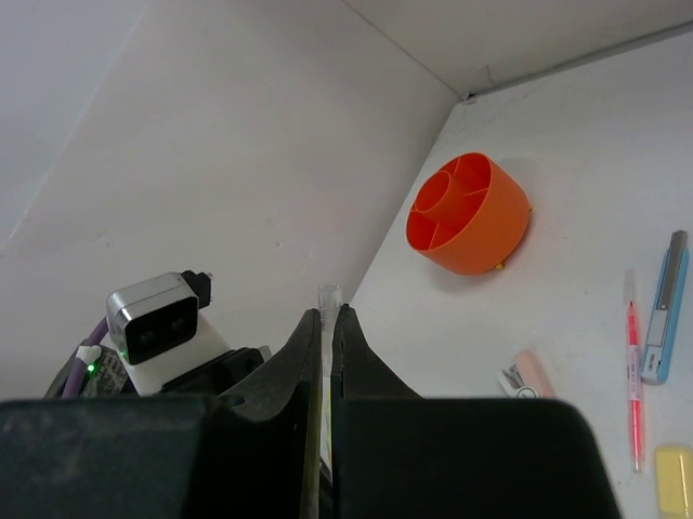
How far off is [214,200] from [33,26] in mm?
363

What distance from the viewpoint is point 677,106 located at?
449 millimetres

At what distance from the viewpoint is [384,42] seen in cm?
83.8

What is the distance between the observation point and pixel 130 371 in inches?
9.45

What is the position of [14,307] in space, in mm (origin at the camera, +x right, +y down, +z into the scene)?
(-527, 71, 667)

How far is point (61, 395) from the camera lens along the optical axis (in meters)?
0.258

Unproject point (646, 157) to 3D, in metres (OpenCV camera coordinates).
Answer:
(0.317, -0.112, 0.450)

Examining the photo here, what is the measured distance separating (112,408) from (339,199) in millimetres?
817

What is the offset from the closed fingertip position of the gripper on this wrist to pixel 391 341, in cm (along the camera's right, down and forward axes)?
(7.2, 10.4, 52.2)

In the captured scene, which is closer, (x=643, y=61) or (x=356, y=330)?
(x=356, y=330)

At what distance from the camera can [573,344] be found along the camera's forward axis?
1.377 feet

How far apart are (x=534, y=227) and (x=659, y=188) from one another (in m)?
0.140

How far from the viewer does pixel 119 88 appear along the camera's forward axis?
0.685 metres

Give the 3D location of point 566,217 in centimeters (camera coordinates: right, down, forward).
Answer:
(25.7, -5.3, 50.1)

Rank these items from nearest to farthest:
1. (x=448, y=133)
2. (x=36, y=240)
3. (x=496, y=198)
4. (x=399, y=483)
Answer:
(x=399, y=483)
(x=496, y=198)
(x=36, y=240)
(x=448, y=133)

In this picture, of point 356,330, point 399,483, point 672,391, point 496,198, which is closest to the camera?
point 399,483

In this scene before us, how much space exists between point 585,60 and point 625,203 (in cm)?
30.0

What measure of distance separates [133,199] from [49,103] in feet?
0.605

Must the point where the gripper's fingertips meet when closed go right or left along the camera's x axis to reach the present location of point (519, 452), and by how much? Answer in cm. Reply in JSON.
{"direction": "right", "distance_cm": 1.8}

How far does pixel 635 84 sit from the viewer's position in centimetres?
51.0

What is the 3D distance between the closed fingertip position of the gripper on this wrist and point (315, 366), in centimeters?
5.5

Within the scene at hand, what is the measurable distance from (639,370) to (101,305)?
2.455 feet

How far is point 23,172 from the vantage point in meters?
0.652

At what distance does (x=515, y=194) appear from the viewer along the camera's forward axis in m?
0.522

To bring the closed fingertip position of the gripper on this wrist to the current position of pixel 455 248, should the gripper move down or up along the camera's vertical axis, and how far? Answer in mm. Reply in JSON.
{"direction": "up", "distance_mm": 37}

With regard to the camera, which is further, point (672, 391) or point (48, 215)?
point (48, 215)

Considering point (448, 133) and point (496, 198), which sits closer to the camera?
point (496, 198)
